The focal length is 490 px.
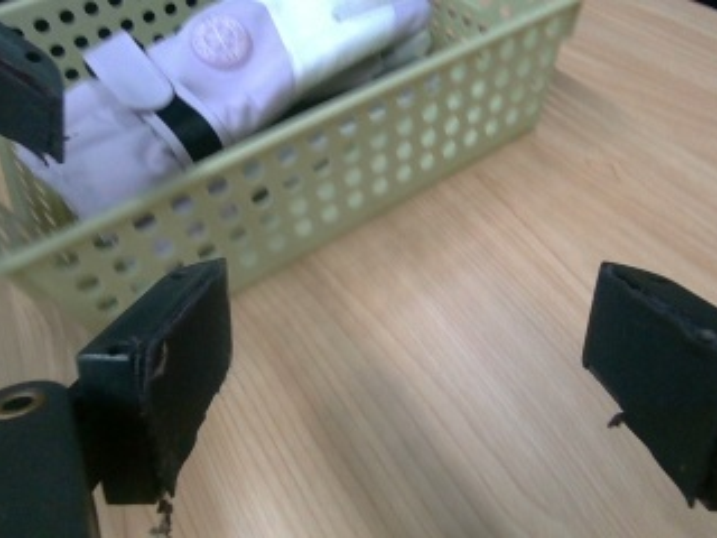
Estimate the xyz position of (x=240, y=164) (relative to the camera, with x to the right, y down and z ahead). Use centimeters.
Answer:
(-4.5, -4.0, 18.5)

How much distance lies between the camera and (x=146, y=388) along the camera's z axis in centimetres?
6.4

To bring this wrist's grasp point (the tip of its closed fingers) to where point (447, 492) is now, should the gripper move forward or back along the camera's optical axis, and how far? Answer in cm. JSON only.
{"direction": "forward", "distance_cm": 6.9}

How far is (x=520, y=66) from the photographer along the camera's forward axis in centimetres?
24.3

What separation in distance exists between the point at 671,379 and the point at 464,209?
0.195m

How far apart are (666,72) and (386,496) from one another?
0.317 meters

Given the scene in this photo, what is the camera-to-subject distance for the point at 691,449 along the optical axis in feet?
0.229

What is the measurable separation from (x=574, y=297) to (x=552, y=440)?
70mm

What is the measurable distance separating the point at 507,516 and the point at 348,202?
0.150 meters

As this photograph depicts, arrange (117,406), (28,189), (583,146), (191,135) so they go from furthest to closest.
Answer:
(583,146) > (28,189) > (191,135) > (117,406)

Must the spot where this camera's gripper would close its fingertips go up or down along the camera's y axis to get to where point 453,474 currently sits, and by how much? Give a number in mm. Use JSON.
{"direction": "down", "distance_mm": 72}

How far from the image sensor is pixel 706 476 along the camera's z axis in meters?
0.067

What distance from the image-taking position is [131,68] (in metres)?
0.229

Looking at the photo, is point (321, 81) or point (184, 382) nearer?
point (184, 382)

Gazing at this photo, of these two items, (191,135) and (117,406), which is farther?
(191,135)

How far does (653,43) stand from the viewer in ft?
1.103

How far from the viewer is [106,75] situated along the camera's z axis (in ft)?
0.746

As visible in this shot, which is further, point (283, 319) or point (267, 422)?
point (283, 319)

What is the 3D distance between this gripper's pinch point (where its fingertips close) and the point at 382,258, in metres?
0.136

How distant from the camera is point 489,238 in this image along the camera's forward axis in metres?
0.250

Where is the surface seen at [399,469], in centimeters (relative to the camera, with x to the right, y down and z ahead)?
(1.6, 7.7, 18.8)

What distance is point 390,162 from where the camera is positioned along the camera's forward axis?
9.34 inches

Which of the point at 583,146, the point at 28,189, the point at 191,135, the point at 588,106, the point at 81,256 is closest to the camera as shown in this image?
the point at 81,256

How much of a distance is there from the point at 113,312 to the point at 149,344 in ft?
0.501

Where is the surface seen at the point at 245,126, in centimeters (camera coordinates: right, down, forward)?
(-5.4, -6.8, 23.2)

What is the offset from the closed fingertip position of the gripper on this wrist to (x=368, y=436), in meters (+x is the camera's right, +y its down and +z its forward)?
(-0.005, 0.061, 0.084)

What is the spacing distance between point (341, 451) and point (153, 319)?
142 mm
